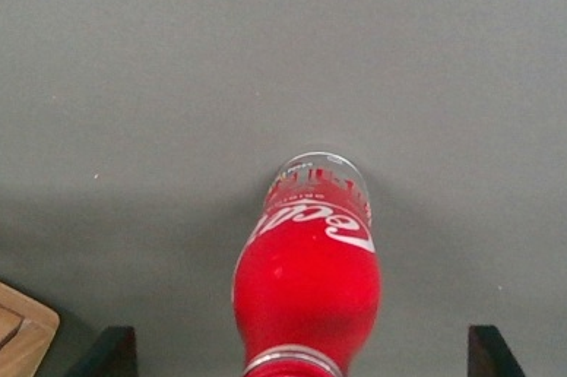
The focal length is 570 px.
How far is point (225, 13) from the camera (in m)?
0.285
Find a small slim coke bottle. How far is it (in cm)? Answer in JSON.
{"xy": [303, 355], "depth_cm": 13.4}
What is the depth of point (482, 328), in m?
0.131
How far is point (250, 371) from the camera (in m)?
0.131
